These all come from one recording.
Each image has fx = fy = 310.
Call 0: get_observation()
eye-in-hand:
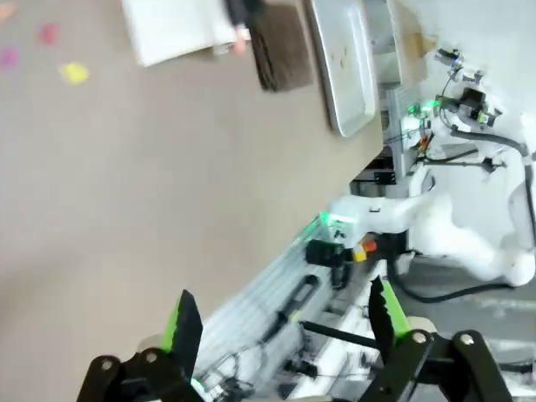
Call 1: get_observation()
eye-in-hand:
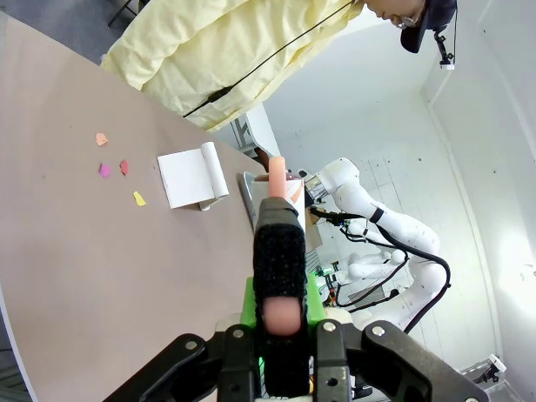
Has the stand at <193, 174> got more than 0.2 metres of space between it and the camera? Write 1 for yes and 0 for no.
1
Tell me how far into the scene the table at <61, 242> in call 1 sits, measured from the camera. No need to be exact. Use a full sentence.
Measured from the camera, the table at <61, 242> in call 1 is 0.3 metres away.
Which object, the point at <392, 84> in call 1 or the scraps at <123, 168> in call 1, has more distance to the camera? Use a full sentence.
Out of the point at <392, 84> in call 1 and the scraps at <123, 168> in call 1, the one further from the camera is the point at <392, 84> in call 1.
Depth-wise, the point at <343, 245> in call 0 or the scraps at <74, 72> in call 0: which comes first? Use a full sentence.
Checking the point at <343, 245> in call 0 against the scraps at <74, 72> in call 0, the one with less depth is the scraps at <74, 72> in call 0.
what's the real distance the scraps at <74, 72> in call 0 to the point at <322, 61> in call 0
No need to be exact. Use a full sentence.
The distance from the scraps at <74, 72> in call 0 to the point at <322, 61> in call 0 is 0.5 metres.
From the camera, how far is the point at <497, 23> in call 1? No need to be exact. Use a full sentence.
The point at <497, 23> in call 1 lies at roughly 1.6 metres from the camera.
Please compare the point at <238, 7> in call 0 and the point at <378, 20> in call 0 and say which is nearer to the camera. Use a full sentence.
The nearer to the camera, of the point at <238, 7> in call 0 and the point at <378, 20> in call 0, is the point at <238, 7> in call 0.
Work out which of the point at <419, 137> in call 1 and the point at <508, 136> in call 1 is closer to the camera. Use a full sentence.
Of the point at <419, 137> in call 1 and the point at <508, 136> in call 1, the shallower in depth is the point at <508, 136> in call 1.
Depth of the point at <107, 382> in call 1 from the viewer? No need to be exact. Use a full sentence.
From where the picture was taken, the point at <107, 382> in call 1 is about 0.3 metres away.
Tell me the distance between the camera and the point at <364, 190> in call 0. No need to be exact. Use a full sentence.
The range from the camera to the point at <364, 190> in call 0 is 2.8 metres.
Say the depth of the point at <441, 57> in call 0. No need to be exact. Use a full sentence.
Along the camera's viewing axis, the point at <441, 57> in call 0 is 1.8 metres out.
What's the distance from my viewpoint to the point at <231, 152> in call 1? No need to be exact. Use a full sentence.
The scene depth at the point at <231, 152> in call 1 is 1.0 metres.
